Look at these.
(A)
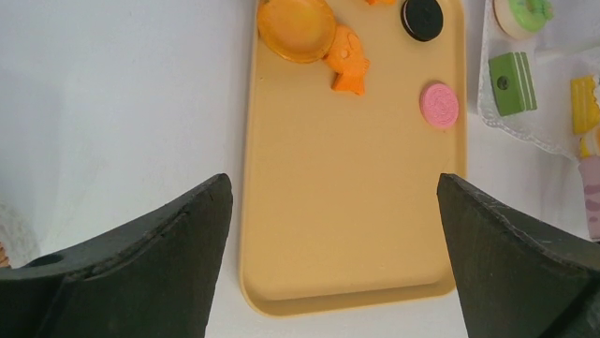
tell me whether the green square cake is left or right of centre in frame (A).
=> right
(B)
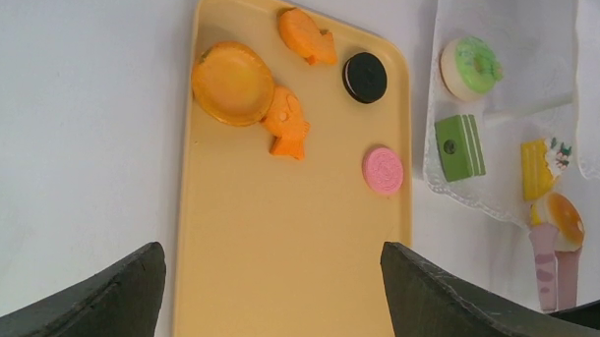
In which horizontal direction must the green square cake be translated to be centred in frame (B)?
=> left
